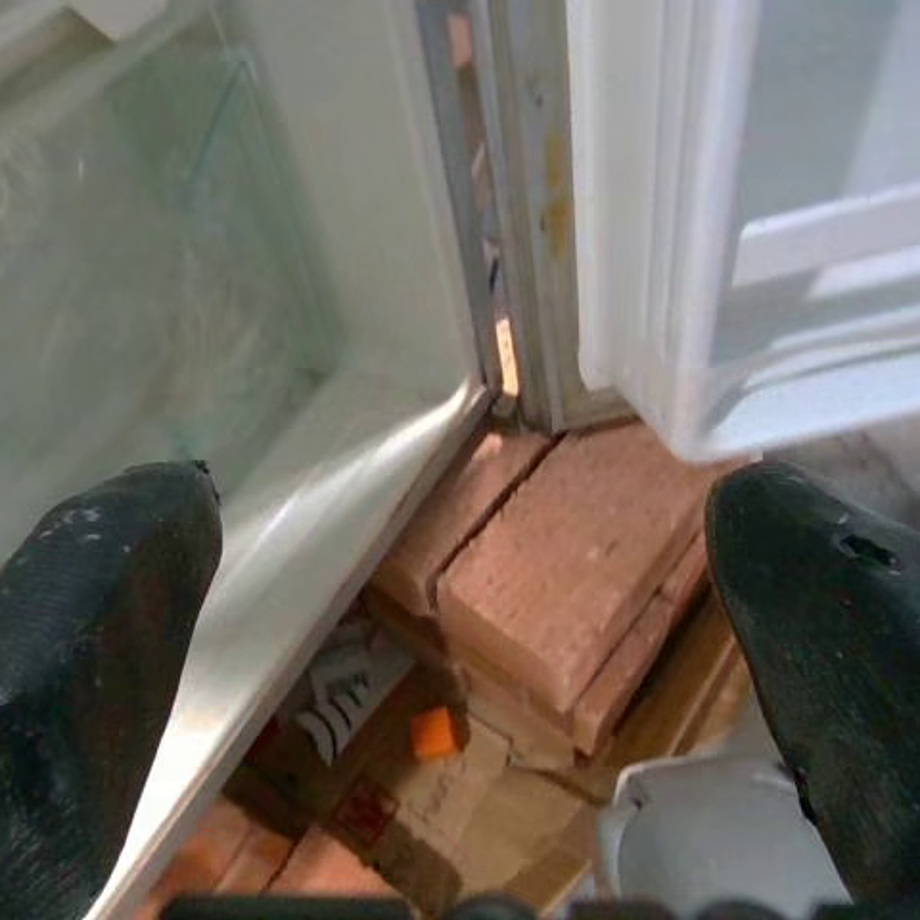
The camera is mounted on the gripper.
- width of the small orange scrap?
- 1.5 in
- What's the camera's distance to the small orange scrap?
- 23.0 in
